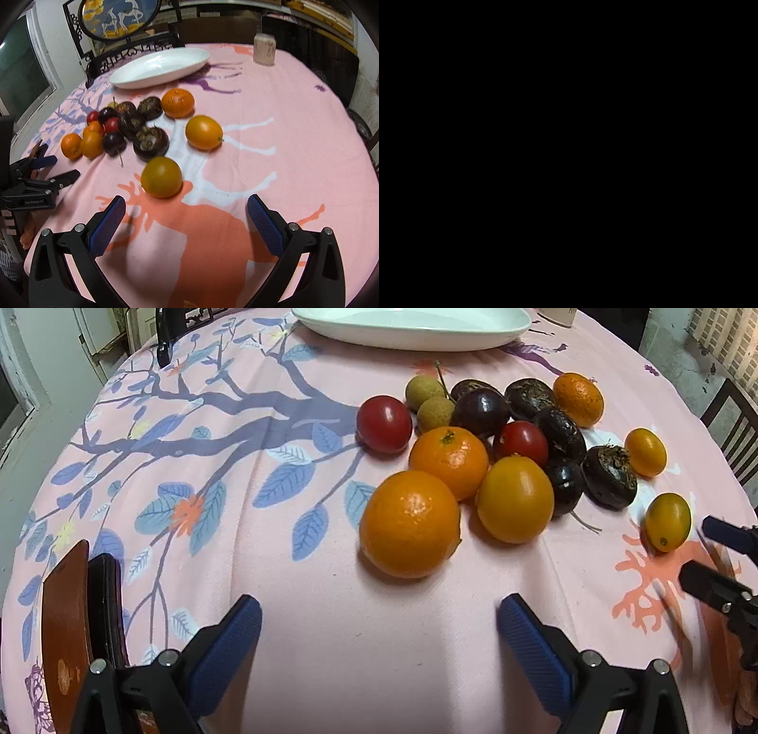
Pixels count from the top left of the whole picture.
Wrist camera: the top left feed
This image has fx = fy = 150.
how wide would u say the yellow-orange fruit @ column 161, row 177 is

That'd be about 3.6 cm.

